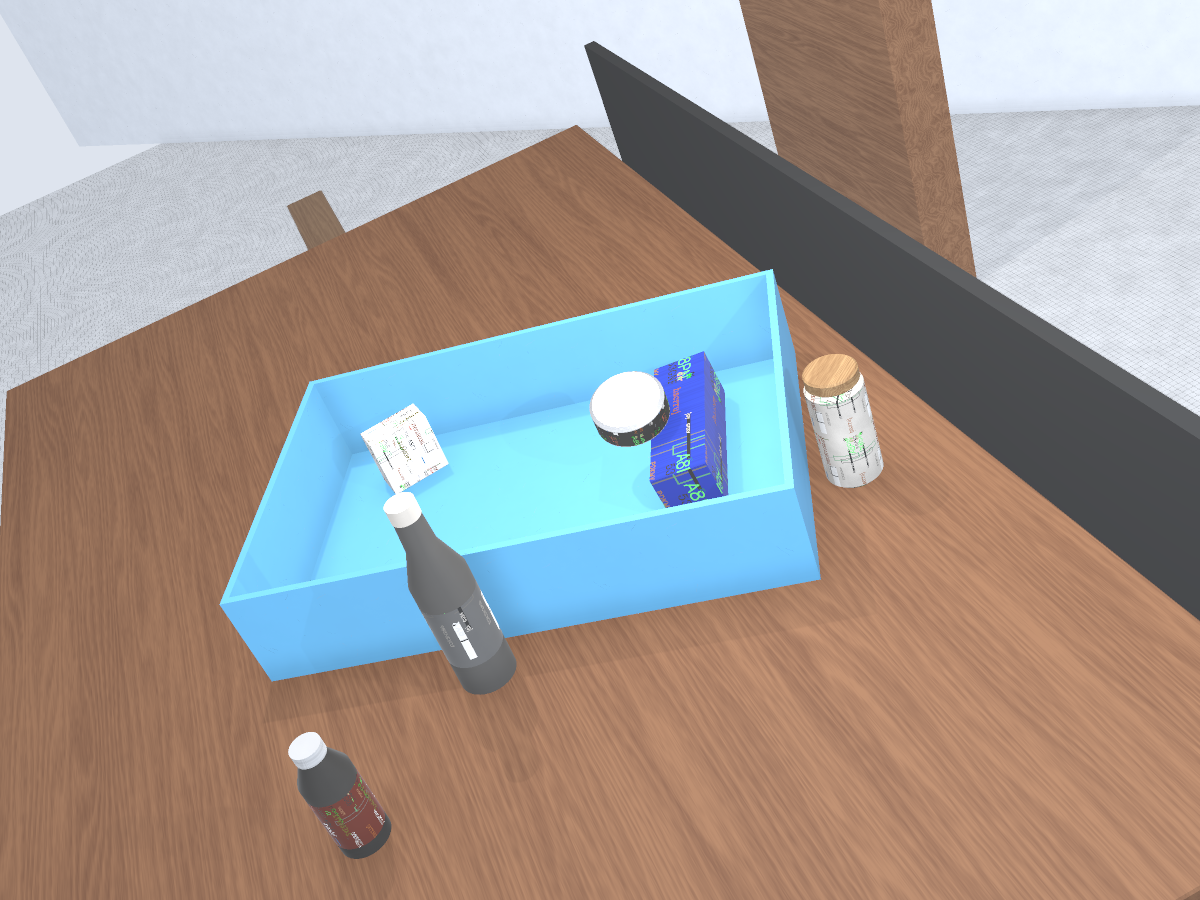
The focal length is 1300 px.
(1) In terms of distance from the camera, does point 383,220 exceed point 283,545?
A. Yes B. No
Solution: A
(2) Is the box at 404,448 less than 3 meters away from where the picture was taken?
A. No B. Yes
Solution: B
(3) How far off is the jar at 842,420 from whoever took this picture?
A. 1.29 meters B. 0.60 meters C. 2.79 meters
Solution: A
(4) Which is the more distant of point 563,498 and the bottle at 451,601?
A. point 563,498 B. the bottle at 451,601
Solution: A
(5) What is the Euclidean distance between the jar at 842,420 and the box at 404,448?
A. 1.03 meters B. 0.56 meters C. 0.30 meters
Solution: B
(6) Work out how far point 701,456 is from the camera's viewpoint.
A. 0.69 meters B. 1.35 meters C. 0.18 meters D. 0.36 meters
Solution: B
(7) What's the z-distance of point 818,313 from the camera?
A. 2.54 meters B. 1.81 meters C. 0.92 meters D. 1.29 meters
Solution: B
